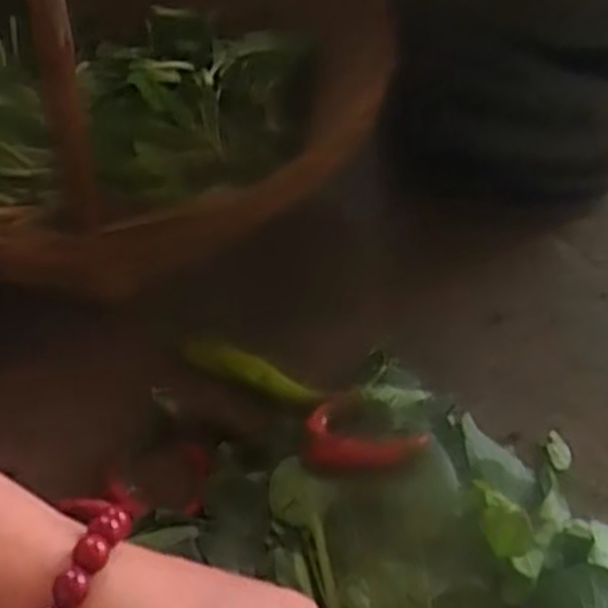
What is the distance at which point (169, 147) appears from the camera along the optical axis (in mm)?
560

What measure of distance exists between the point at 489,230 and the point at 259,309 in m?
0.195

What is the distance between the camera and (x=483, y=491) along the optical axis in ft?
1.554

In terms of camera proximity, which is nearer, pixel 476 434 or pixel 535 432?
pixel 476 434

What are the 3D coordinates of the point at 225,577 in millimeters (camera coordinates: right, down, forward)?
(-23, 80, 257)

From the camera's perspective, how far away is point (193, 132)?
57.6 cm

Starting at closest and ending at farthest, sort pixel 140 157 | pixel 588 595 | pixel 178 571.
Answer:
pixel 178 571 < pixel 588 595 < pixel 140 157

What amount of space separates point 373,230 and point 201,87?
0.582ft

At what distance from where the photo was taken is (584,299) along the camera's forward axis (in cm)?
64.4

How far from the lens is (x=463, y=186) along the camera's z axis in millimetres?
648

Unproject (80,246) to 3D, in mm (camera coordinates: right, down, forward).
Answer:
(-143, -37, 538)

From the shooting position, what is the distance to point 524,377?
1.978ft

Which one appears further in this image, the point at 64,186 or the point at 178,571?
the point at 64,186

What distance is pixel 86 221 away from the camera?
20.91 inches

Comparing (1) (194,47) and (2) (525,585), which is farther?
(1) (194,47)

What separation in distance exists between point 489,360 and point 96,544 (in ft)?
1.373

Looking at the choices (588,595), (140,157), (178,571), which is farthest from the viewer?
(140,157)

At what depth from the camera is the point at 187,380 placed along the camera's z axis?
1.938ft

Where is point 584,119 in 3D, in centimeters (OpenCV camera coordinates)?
(20.0, -13.2, 59.1)

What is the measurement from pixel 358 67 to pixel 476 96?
0.085 meters

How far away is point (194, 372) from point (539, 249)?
0.941 ft

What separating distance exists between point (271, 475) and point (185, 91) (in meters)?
0.273

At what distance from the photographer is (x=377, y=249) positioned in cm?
67.8
